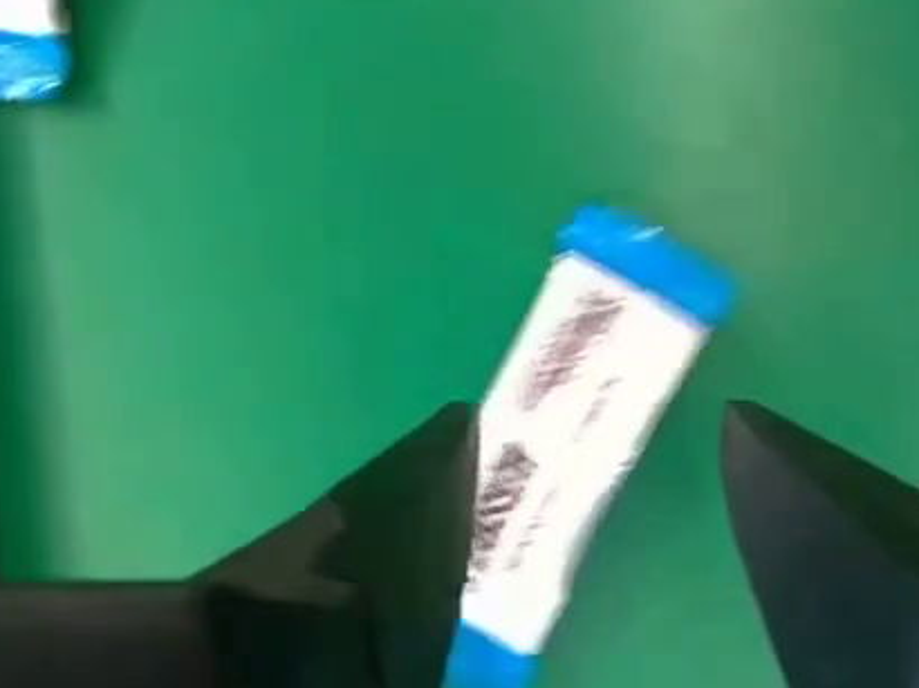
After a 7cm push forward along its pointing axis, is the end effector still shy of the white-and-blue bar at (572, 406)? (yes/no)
no
